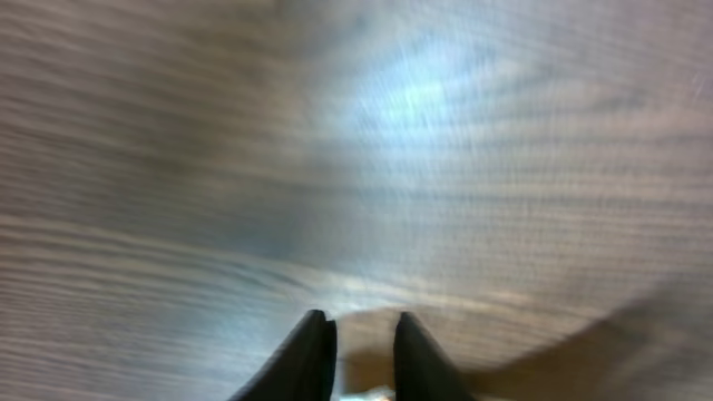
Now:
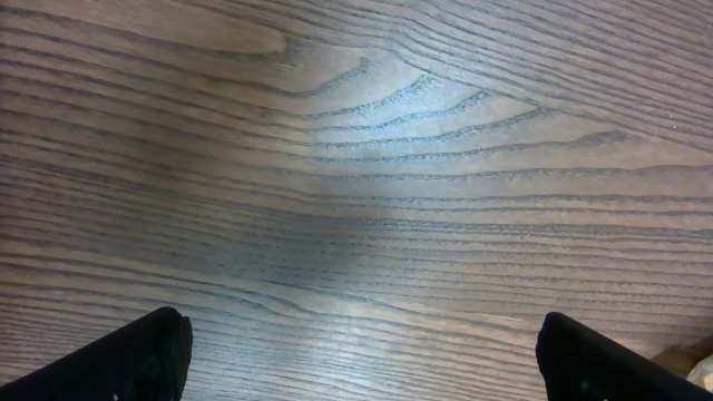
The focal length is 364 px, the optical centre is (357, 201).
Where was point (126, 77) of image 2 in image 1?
[104, 34]
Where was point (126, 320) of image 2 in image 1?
[114, 294]
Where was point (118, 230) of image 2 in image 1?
[102, 200]
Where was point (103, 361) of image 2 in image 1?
on the gripper
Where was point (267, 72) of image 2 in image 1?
[257, 30]
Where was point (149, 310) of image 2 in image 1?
[138, 284]
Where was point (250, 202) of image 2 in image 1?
[240, 171]
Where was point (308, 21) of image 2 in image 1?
out of view
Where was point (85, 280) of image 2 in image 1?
[69, 252]
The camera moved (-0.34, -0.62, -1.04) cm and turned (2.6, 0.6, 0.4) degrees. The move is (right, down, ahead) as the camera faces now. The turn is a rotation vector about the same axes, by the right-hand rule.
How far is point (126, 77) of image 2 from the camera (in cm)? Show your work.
Same point in image 1: (104, 34)
Lens distortion: small
Without the rotation = (104, 34) rotated by (-2.6, -0.6, -0.4) degrees = (102, 54)
Parallax in x = 102 − 126 = -24 px
Pixels from centre = 102 − 357 = -255 px
Depth = (focal length × move right − pixels from centre × move ahead) / parallax = (364 × (-0.34) − (-255) × (-1.04)) / (-24) = (-123.76 − 265.2) / (-24) = -388.96 / (-24) = 16.2 cm
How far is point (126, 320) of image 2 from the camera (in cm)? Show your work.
Same point in image 1: (114, 294)
Lens distortion: small
Without the rotation = (114, 294) rotated by (-2.6, -0.6, -0.4) degrees = (106, 314)
Parallax in x = 106 − 126 = -20 px
Pixels from centre = 106 − 357 = -251 px
Depth = (focal length × move right − pixels from centre × move ahead) / parallax = (364 × (-0.34) − (-251) × (-1.04)) / (-20) = (-123.76 − 261.04) / (-20) = -384.8 / (-20) = 19.2 cm
